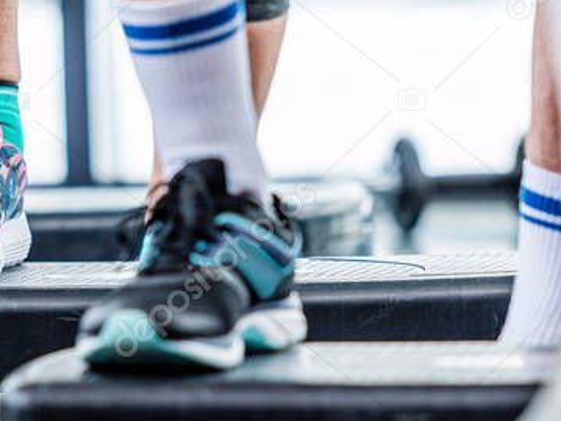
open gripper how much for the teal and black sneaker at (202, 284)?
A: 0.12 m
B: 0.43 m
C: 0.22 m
A: 0.12 m
